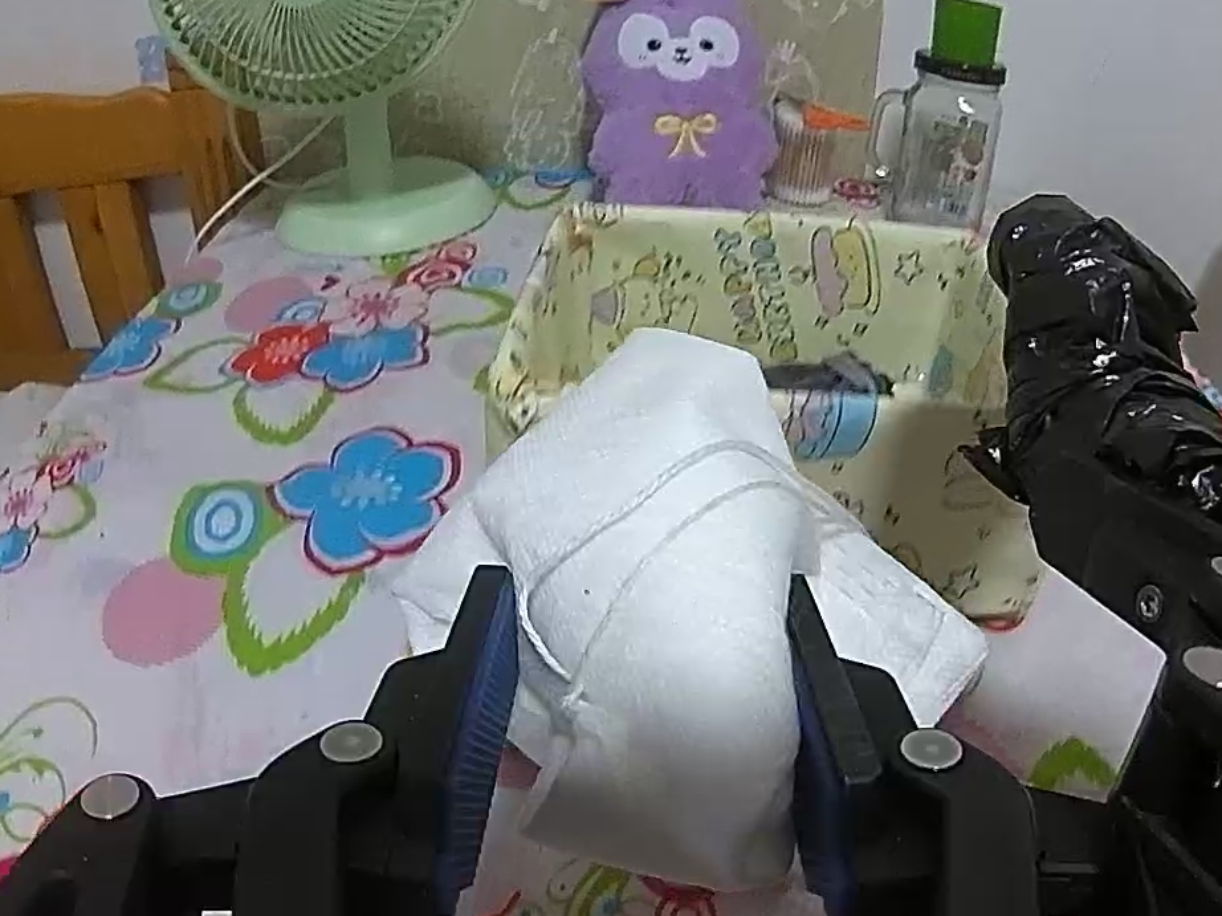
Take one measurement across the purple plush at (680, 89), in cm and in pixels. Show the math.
Real size ≈ 13.1 cm
Edges: (591, 97), (763, 83)
Size in the image = √((763 - 591)² + (97 - 83)²) = 173 px
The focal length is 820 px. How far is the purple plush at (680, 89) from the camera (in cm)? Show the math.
Distance from the camera = focal length × real size / size in the image = 820 × 13.1 / 173 = 62.1 cm
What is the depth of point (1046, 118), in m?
0.689
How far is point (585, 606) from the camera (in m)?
0.102
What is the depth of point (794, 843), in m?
0.086
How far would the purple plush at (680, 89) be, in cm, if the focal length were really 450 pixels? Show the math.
Distance from the camera = focal length × real size / size in the image = 450 × 13.1 / 173 = 34.1 cm
